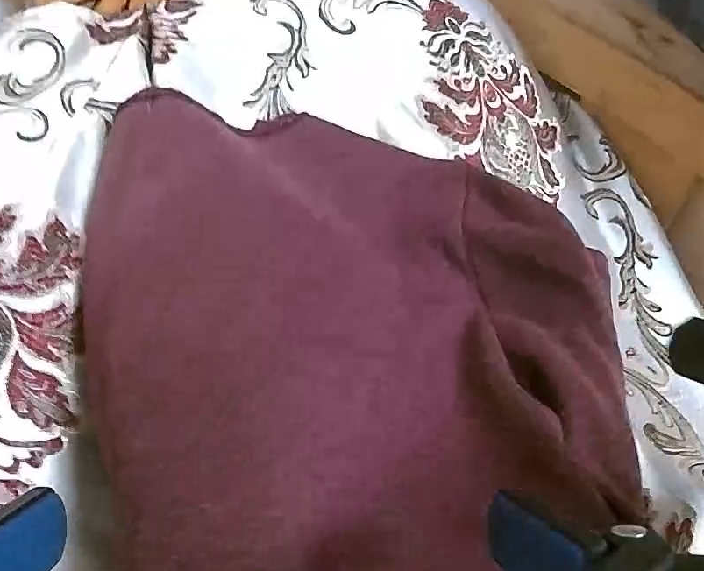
Of pixel (639, 479) and pixel (468, 291), the camera is farther from pixel (468, 291).
The direct distance between pixel (468, 291) and pixel (344, 10) works out to 242 mm.
The distance between the lens and pixel (11, 480) is 203 mm.
The estimated depth of pixel (392, 328) from the camera is 286 mm.
From the lens, pixel (129, 182) is about 277 mm away.
The image puts pixel (344, 10) at a depth of 433 mm.
Pixel (578, 151) is at a depth of 522 mm.
